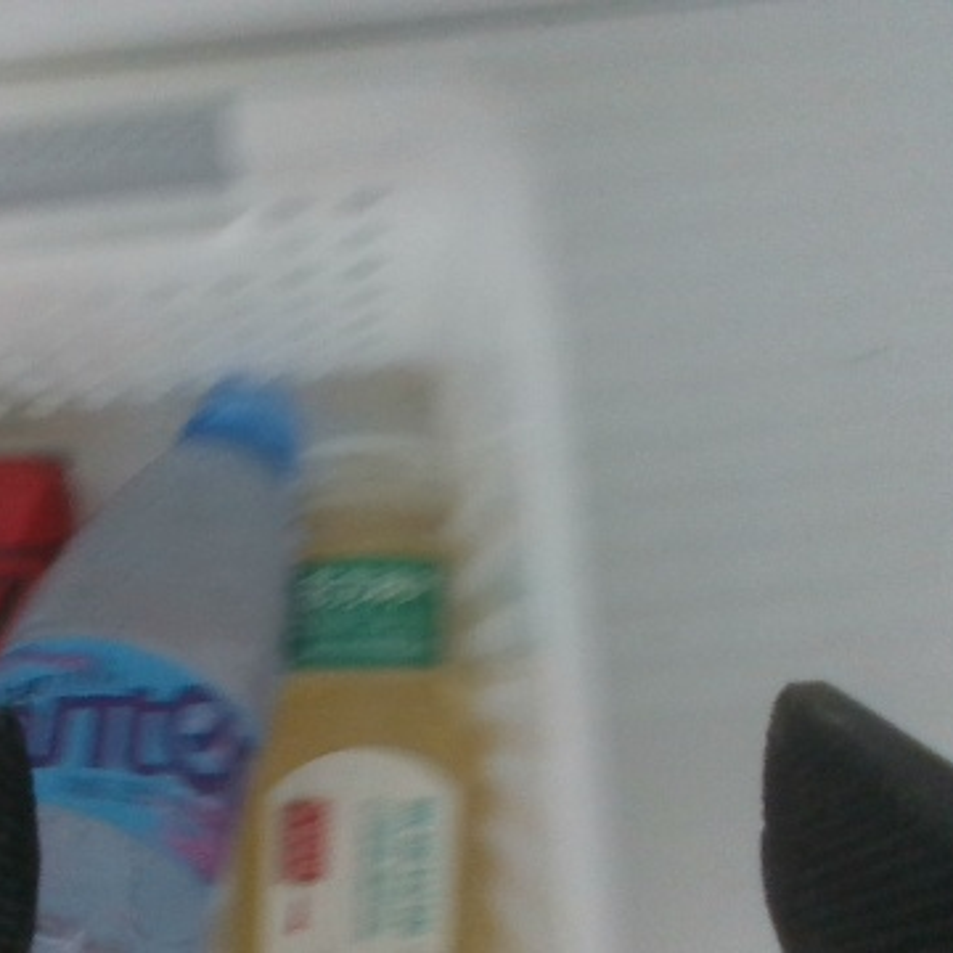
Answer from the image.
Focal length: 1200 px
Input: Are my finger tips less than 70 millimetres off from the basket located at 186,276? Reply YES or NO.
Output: NO
